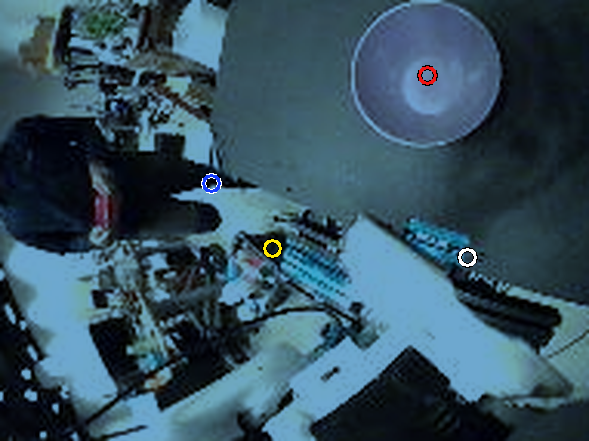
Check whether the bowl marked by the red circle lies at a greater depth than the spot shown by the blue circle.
No.
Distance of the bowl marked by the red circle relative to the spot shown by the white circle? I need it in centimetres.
About 25.7 cm.
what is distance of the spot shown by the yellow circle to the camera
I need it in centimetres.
About 147.7 cm.
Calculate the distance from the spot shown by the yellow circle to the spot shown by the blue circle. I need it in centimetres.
About 53.6 cm.
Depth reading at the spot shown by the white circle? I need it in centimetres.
About 29.0 cm.
